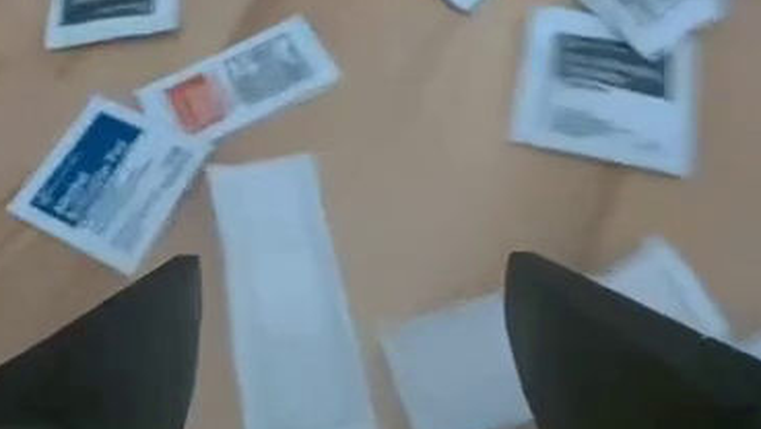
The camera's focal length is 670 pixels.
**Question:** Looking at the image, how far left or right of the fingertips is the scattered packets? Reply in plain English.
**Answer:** 1.2 cm left to line up with the scattered packets.

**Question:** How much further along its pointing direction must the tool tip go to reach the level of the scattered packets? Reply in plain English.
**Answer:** 7.0 cm more.

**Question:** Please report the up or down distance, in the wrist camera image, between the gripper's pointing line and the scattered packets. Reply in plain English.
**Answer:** 5.0 cm down in the tool frame.

